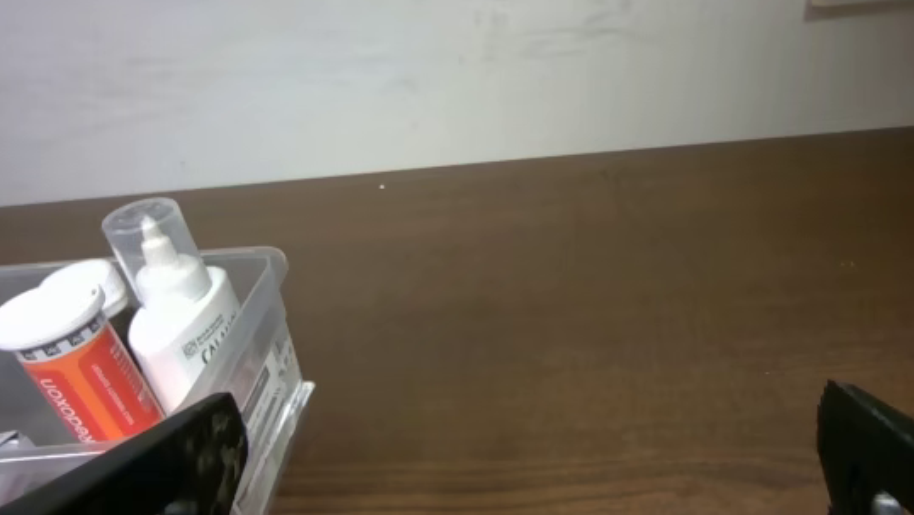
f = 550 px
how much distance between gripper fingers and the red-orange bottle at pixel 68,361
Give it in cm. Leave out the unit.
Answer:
19
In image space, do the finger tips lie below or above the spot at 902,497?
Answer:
above
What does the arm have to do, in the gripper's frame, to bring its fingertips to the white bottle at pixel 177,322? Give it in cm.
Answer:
left 15; down 7; forward 13
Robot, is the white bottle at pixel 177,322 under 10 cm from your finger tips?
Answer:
no
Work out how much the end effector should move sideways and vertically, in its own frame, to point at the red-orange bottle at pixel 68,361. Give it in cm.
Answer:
left 16; down 6
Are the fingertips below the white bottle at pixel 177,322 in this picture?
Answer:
yes
